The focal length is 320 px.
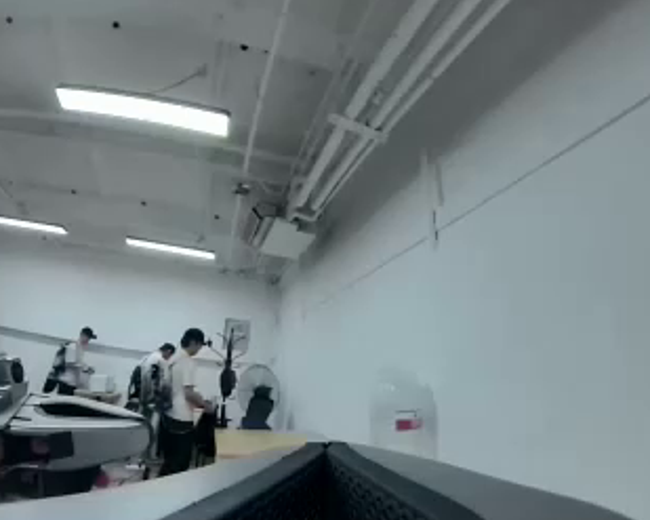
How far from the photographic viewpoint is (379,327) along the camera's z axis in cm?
216.7

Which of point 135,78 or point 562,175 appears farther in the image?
point 135,78

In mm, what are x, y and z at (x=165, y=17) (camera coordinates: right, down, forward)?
(-1157, -1754, 1888)

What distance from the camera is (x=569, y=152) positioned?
1021 mm

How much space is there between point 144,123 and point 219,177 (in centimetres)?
100.2

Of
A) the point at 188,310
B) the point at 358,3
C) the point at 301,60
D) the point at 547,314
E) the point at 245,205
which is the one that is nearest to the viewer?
the point at 547,314

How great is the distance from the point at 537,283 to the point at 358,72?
171.2 centimetres

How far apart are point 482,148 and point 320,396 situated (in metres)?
2.54

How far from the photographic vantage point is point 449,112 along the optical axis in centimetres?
184.5

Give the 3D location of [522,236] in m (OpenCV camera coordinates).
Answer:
(0.820, -0.107, 1.188)

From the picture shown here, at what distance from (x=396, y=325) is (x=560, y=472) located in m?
1.28

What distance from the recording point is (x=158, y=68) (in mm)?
2310

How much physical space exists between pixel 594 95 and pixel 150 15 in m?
2.72

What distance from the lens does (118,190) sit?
367.8 centimetres

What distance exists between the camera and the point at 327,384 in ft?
9.31

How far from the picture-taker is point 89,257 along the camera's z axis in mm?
4492

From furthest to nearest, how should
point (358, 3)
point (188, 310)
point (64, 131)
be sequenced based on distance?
point (188, 310) > point (64, 131) > point (358, 3)

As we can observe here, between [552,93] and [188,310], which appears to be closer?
[552,93]

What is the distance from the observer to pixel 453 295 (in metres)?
1.53

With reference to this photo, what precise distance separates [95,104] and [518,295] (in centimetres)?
257.0

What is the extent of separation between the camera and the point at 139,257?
15.756 feet

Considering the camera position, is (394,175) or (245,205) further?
(245,205)

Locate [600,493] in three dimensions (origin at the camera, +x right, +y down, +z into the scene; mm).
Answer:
(832, 696, 616)
